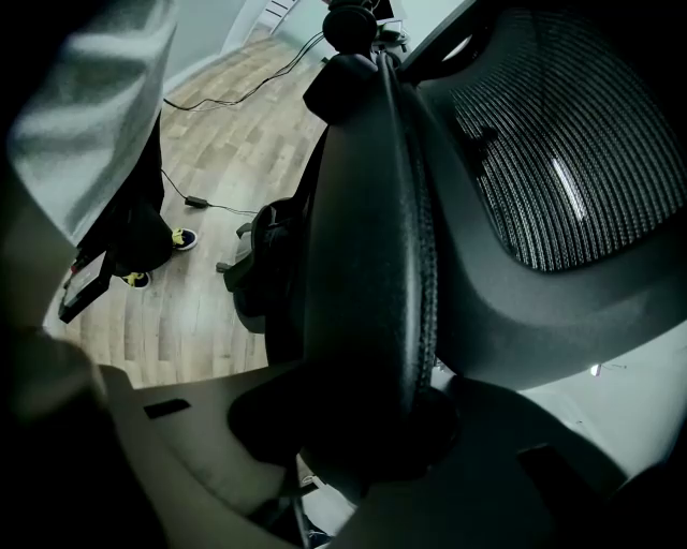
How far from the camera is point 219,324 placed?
2.480ft

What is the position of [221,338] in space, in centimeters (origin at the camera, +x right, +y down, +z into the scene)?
(-68.9, 36.5, 75.2)

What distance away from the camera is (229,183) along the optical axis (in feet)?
2.687

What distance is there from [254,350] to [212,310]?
351 mm

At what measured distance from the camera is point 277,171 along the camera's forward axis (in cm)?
105.4

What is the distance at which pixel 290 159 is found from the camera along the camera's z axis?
113.2 centimetres

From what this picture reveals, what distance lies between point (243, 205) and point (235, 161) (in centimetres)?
33.4

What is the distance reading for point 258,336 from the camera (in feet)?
2.957

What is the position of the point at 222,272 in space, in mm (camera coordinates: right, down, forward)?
(-689, -5, 797)

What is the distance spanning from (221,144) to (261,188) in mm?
433

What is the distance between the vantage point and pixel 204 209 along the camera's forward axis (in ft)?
2.381

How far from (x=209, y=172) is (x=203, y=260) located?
1.814 feet

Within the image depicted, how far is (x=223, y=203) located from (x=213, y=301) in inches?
23.09

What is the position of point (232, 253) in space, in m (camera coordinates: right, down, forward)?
(-0.655, -0.119, 0.840)

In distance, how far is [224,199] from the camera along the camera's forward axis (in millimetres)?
808

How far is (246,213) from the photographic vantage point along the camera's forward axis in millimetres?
904

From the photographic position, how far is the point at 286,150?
3.610ft
